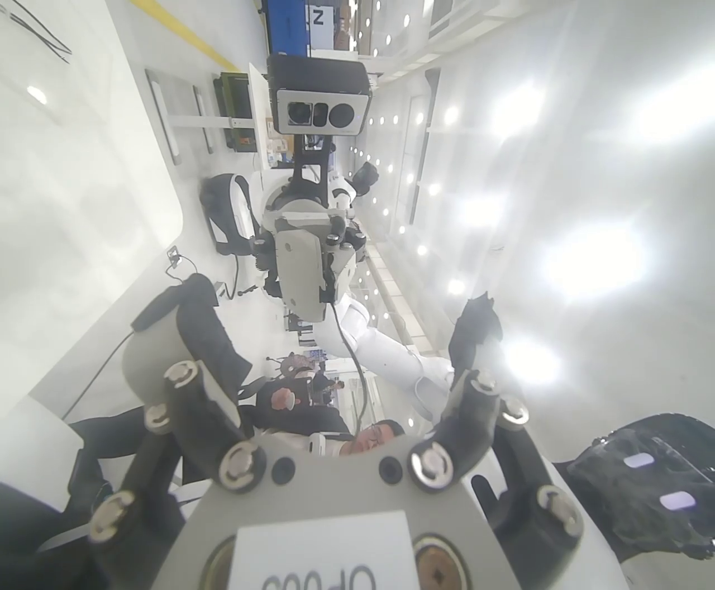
Looking through the camera, pixel column 639, row 130 is about 251cm away.
Along the camera's viewing axis, pixel column 638, row 34 is 245cm out.
Of the two, pixel column 548, row 575 and pixel column 382, row 224, the farther is pixel column 382, row 224.
From where the picture was taken, pixel column 273, row 222 is about 19cm away.
The depth of pixel column 503, row 177 is 389cm.
The range from the camera to pixel column 616, row 408 is 297cm.
